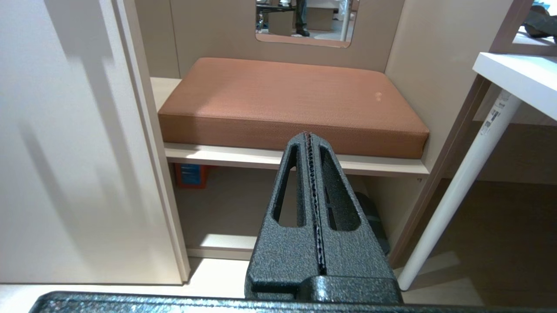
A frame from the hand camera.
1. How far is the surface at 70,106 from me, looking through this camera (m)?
~0.510 metres
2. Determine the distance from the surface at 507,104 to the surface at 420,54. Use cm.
~34.2 centimetres
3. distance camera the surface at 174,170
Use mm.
~1064 millimetres
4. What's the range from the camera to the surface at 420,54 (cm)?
~80.0 centimetres
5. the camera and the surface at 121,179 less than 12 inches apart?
no
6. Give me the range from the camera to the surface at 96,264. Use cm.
~78.9 centimetres
